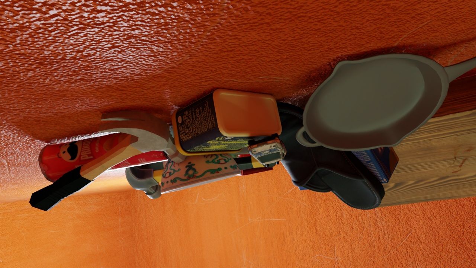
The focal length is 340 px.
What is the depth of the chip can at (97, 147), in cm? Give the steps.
Opposite edges: (41, 173), (161, 151)
Physical span across the line of sight ≈ 22.5 cm
Span in the image = √((161 − 41)² + (173 − 151)²) = 122 px
Depth = focal length × physical span ÷ span in the image = 340 × 22.5 ÷ 122 = 62.7 cm
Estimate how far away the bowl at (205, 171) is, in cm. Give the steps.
Opposite edges: (160, 182), (237, 164)
Physical span across the line of sight ≈ 14.1 cm
Span in the image = √((237 − 160)² + (182 − 164)²) = 79 px
Depth = focal length × physical span ÷ span in the image = 340 × 14.1 ÷ 79 = 60.7 cm
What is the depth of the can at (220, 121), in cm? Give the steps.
Opposite edges: (172, 124), (279, 117)
Physical span across the line of sight ≈ 16.6 cm
Span in the image = √((279 − 172)² + (124 − 117)²) = 107 px
Depth = focal length × physical span ÷ span in the image = 340 × 16.6 ÷ 107 = 52.7 cm
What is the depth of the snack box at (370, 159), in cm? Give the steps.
Opposite edges: (278, 103), (389, 179)
Physical span across the line of sight ≈ 25.8 cm
Span in the image = √((389 − 278)² + (179 − 103)²) = 135 px
Depth = focal length × physical span ÷ span in the image = 340 × 25.8 ÷ 135 = 65.0 cm
